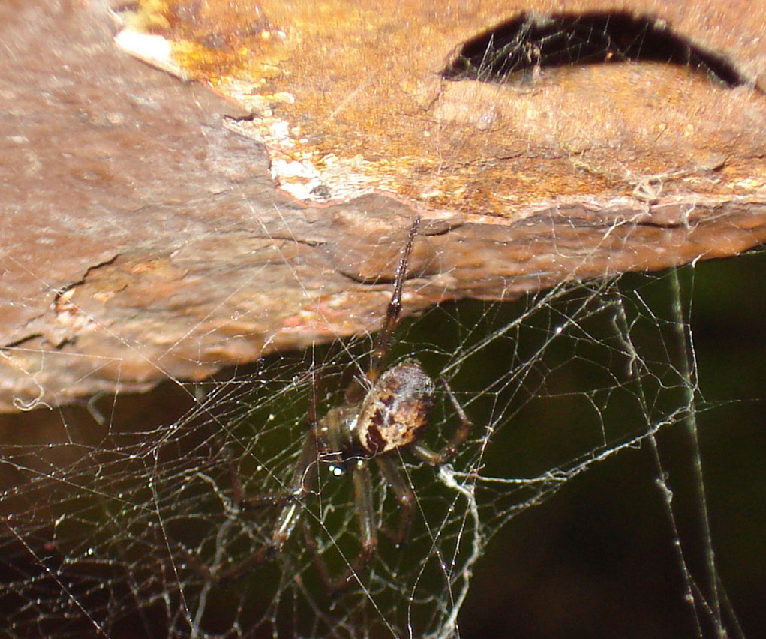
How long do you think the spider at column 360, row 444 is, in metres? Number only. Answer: 0.020
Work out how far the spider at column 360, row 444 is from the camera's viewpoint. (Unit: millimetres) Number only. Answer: 39
